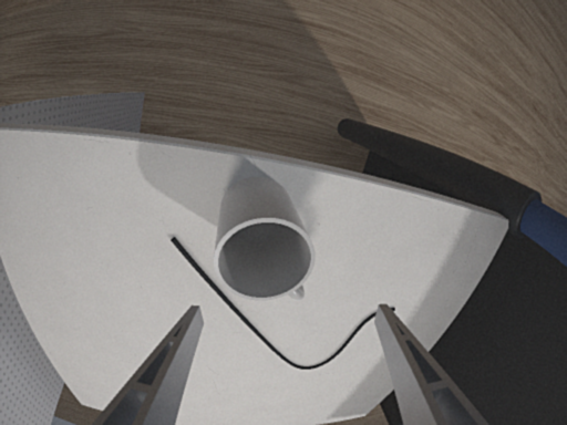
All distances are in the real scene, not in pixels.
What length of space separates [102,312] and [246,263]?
230 millimetres

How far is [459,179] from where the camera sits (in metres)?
0.443

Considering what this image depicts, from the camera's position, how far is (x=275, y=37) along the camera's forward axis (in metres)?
0.883

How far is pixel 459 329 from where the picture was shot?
1.777 feet

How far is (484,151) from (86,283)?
186.4 centimetres

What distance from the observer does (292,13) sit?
2.779ft

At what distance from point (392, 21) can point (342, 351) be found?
1274 millimetres

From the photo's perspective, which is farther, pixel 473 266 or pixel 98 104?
pixel 98 104

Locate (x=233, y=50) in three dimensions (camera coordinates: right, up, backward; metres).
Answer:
(-0.198, 0.637, -0.883)

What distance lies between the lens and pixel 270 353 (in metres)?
0.347

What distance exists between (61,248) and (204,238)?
0.180 meters

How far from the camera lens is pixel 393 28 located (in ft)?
2.997

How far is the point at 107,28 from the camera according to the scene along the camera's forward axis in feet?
2.378

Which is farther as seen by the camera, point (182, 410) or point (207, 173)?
point (182, 410)

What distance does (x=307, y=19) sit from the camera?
86.5cm

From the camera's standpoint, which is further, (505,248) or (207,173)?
(505,248)

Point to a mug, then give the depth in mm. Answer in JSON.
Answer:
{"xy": [263, 246], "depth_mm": 249}

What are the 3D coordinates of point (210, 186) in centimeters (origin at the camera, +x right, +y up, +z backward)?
(-6.5, 2.3, -22.8)
